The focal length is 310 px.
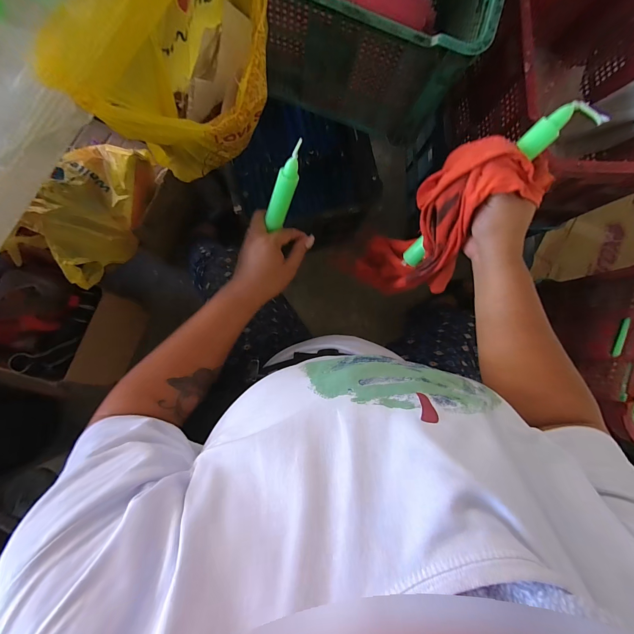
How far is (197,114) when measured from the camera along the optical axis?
0.547 metres

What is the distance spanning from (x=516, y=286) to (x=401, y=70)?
0.529 m

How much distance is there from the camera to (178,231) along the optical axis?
1028mm

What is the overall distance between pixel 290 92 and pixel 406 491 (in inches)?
34.62

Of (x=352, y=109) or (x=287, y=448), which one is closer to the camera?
(x=287, y=448)

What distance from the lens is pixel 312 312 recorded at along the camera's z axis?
104.6cm

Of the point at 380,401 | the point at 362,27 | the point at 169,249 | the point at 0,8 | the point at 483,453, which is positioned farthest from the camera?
the point at 169,249

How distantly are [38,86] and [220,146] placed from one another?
275 mm

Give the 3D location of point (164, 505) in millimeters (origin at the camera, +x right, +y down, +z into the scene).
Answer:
(-86, 106, 173)

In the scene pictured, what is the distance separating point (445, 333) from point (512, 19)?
621 mm

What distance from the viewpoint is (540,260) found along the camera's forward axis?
1015mm

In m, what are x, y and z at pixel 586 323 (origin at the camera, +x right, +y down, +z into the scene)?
(0.585, 0.013, 0.668)

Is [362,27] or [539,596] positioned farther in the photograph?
[362,27]

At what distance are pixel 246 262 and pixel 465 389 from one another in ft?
0.927

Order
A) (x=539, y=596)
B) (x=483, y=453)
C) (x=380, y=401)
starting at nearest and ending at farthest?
(x=539, y=596) → (x=483, y=453) → (x=380, y=401)

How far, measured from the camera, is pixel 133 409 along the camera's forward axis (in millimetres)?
308

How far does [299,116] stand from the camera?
2.998 ft

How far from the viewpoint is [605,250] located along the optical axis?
40.31 inches

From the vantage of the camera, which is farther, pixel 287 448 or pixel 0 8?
pixel 0 8

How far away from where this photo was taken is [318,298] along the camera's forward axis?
101.5 centimetres

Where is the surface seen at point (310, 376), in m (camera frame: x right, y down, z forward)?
(-0.005, 0.049, 0.250)

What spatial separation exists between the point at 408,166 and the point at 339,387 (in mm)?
1053

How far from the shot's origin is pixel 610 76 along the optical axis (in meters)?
0.762
